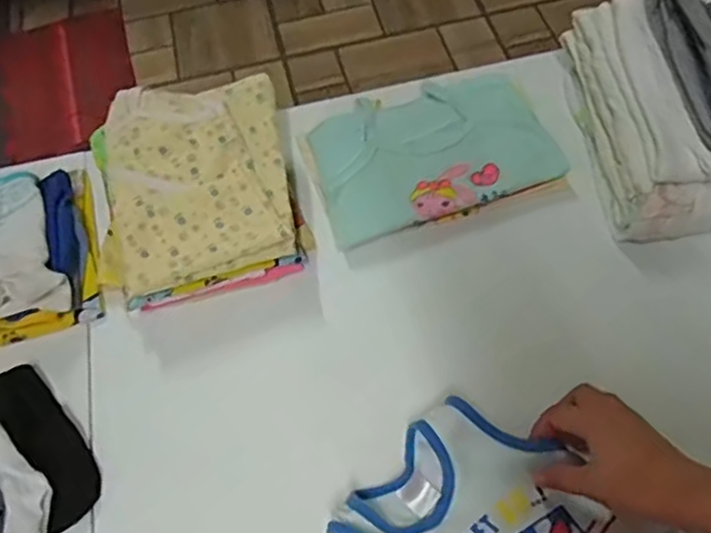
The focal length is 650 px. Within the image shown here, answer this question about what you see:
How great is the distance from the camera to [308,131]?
72.4 cm

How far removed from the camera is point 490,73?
29.01 inches

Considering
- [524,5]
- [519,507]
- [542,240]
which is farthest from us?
[524,5]

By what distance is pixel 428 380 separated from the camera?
0.642 m

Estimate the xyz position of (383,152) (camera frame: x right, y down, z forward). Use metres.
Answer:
(0.030, -0.120, 0.685)

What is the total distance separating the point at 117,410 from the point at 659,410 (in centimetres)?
50.5

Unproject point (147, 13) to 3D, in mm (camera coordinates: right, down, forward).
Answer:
(-642, -779, 2009)

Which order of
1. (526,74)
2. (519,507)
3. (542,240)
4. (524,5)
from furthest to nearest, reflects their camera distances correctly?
(524,5), (526,74), (542,240), (519,507)

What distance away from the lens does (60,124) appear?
1.749m

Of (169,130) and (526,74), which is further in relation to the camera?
(526,74)

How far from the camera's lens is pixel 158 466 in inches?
22.63

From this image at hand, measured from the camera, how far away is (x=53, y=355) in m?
0.617

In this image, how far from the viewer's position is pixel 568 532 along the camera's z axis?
508 millimetres

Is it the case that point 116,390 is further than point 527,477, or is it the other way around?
point 116,390

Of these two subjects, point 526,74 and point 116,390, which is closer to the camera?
point 116,390

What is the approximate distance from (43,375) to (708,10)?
2.202 feet

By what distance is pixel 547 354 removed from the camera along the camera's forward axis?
0.651 m

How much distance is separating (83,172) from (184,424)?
32.0 centimetres

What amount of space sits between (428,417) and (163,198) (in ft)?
1.020

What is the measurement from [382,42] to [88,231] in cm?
136.7

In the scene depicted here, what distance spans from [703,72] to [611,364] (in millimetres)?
279

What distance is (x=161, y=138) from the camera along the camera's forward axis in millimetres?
616

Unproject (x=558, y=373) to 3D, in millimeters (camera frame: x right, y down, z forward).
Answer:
(201, 106, 644)
